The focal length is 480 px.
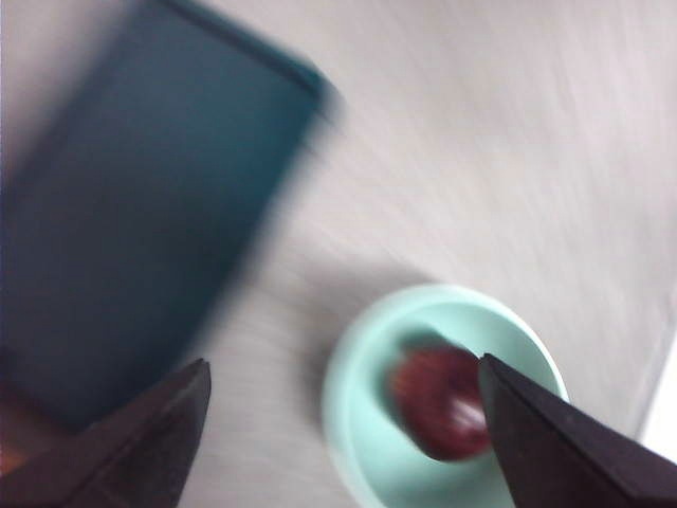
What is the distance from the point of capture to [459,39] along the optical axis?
0.36m

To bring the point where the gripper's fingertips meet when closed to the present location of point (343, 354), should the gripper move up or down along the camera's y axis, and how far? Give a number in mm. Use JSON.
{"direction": "down", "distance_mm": 33}

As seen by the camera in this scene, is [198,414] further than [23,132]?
No

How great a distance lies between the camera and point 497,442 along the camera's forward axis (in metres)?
0.11

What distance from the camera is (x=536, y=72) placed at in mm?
357

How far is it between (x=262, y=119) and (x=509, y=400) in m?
0.27

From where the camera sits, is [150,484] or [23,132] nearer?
[150,484]

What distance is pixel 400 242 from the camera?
0.32 metres

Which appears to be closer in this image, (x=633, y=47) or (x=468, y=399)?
(x=468, y=399)

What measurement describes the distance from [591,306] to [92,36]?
1.260ft

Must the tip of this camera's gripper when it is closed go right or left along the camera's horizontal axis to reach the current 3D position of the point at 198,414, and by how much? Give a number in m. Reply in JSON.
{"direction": "left", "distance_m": 0.036}

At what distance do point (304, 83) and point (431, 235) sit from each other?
0.447 ft

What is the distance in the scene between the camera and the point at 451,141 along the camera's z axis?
34.1 centimetres

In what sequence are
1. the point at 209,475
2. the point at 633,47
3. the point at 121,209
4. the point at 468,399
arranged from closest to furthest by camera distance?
1. the point at 468,399
2. the point at 209,475
3. the point at 121,209
4. the point at 633,47

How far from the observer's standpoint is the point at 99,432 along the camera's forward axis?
0.09m

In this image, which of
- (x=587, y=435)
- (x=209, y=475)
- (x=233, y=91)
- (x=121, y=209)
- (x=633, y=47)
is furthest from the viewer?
(x=633, y=47)

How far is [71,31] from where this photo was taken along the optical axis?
32.8cm

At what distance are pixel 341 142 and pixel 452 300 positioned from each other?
0.14 meters

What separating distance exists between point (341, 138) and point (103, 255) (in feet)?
0.56

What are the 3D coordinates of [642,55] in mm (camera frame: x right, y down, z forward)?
(226, -152, 368)

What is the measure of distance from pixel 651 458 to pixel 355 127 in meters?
0.29

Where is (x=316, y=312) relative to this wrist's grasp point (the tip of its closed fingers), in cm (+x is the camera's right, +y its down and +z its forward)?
(-2.0, 0.8, 18.4)

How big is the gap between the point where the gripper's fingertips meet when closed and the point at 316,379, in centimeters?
18.3

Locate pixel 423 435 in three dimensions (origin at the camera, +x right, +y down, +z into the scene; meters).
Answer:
(0.041, 0.096, 0.254)

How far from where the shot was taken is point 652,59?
36.8cm

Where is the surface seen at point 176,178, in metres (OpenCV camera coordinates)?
(-0.111, -0.050, 0.314)

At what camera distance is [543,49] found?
1.185 feet
